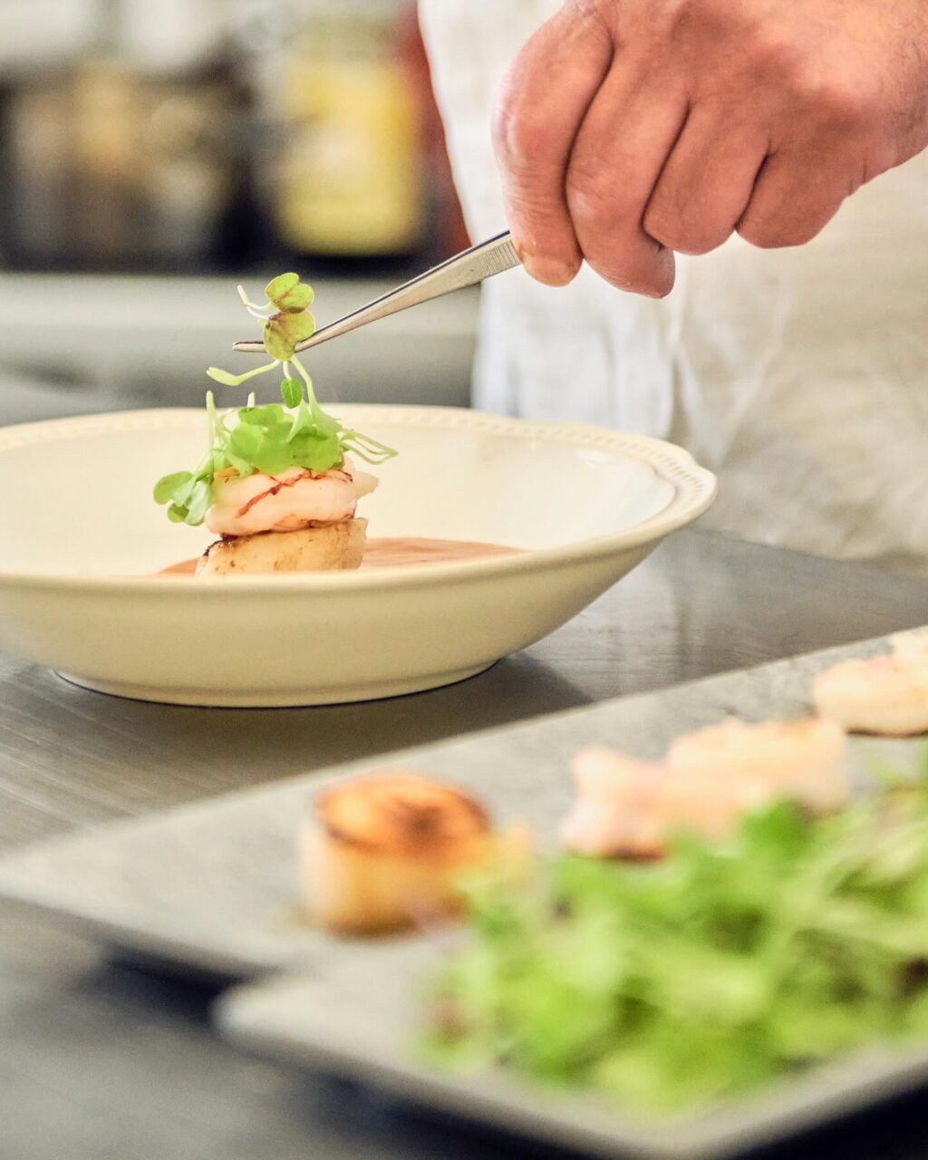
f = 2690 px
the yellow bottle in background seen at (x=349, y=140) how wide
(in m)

0.094

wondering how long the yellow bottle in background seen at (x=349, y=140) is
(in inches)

6.6

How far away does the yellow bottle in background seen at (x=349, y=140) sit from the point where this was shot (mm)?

1791

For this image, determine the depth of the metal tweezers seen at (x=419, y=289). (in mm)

837

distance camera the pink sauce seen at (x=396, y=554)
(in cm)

81.1

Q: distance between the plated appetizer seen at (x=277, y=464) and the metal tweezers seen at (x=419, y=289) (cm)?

9.7

